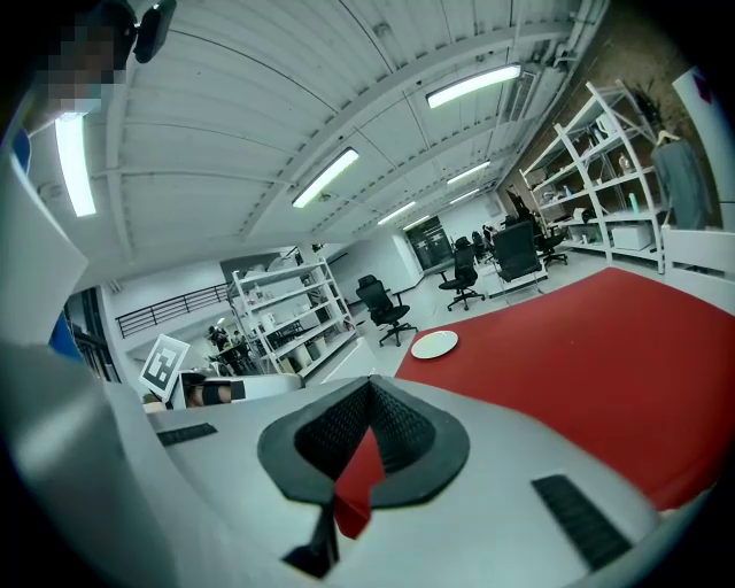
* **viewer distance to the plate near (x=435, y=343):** 51 cm
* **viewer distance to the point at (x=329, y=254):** 520 cm
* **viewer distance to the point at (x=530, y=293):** 180 cm
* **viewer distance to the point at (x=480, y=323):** 50 cm
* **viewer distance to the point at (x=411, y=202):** 426 cm
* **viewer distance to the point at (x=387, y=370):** 194 cm
